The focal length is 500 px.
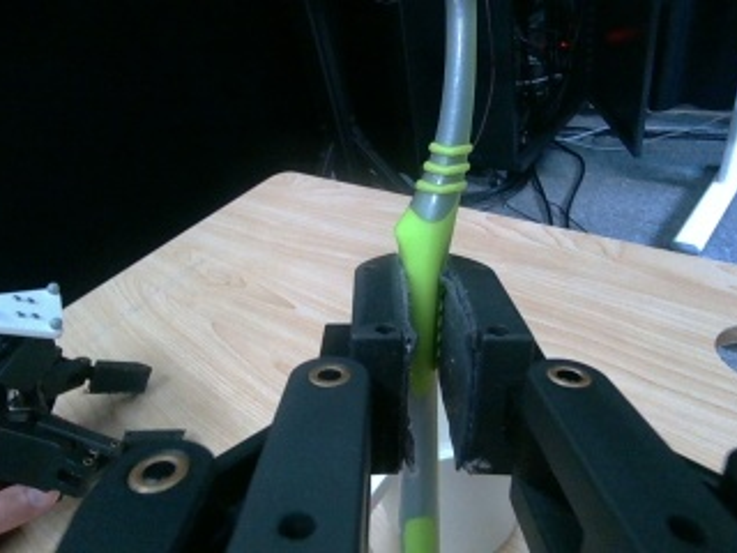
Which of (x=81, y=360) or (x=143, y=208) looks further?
(x=143, y=208)

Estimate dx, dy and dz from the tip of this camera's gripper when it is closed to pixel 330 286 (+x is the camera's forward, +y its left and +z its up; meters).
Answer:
(0.343, 0.044, -0.003)

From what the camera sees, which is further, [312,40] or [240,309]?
[312,40]

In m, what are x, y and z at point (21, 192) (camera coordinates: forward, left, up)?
(0.952, 0.663, 0.161)

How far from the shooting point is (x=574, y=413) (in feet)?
0.21

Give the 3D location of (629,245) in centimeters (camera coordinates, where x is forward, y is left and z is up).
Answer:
(41.4, -21.7, 2.6)

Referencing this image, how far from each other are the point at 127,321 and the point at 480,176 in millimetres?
1493

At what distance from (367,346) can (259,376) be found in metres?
0.33

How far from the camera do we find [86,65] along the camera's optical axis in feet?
3.25

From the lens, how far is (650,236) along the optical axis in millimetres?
1340

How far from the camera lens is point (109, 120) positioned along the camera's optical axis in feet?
3.45

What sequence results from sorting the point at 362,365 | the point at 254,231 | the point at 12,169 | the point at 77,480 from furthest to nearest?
1. the point at 12,169
2. the point at 254,231
3. the point at 77,480
4. the point at 362,365

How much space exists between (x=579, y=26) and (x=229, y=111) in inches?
50.13

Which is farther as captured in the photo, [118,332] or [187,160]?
[187,160]

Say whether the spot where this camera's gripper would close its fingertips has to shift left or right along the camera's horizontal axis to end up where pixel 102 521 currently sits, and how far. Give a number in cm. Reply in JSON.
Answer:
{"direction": "left", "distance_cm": 3.6}

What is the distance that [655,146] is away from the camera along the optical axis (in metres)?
1.71

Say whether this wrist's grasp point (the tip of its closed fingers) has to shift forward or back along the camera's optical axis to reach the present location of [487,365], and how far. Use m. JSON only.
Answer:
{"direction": "back", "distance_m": 0.036}

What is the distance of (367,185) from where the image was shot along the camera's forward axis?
64.82 inches

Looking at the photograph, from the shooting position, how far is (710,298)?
1.150 feet

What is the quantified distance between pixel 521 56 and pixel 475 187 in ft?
1.43

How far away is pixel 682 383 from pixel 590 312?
79 millimetres

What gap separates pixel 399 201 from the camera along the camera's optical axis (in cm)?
55.4

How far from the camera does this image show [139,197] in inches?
44.93

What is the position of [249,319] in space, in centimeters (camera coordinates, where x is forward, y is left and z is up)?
(44.3, 10.5, -3.8)

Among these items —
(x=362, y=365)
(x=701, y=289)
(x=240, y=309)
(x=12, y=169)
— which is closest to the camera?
(x=362, y=365)

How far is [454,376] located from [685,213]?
5.174 ft

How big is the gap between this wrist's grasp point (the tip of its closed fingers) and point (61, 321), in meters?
0.24
